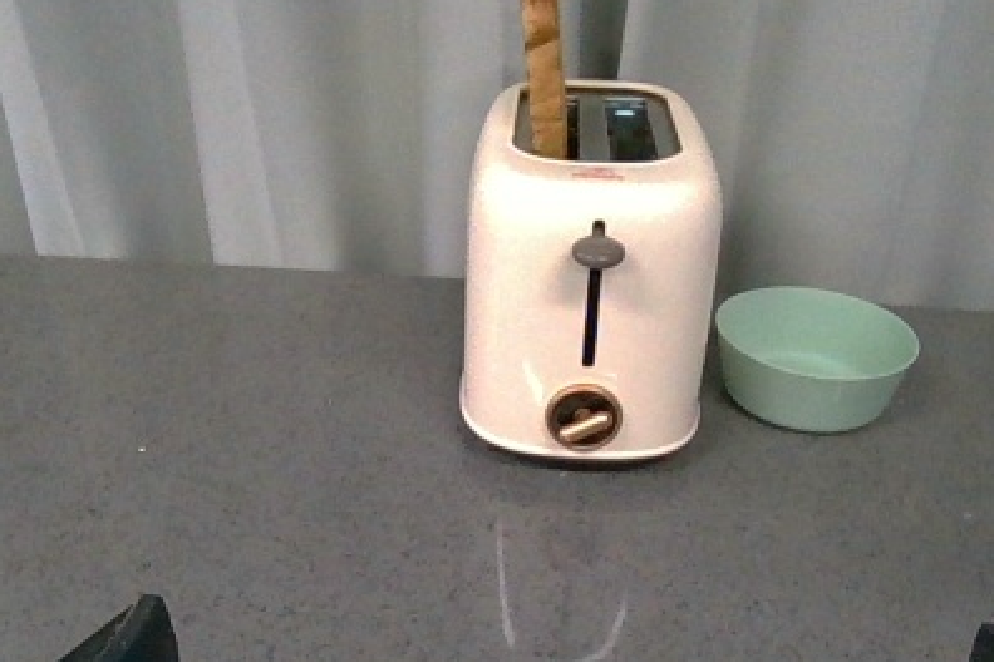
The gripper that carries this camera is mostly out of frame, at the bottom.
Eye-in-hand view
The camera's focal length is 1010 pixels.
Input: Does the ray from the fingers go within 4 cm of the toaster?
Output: no
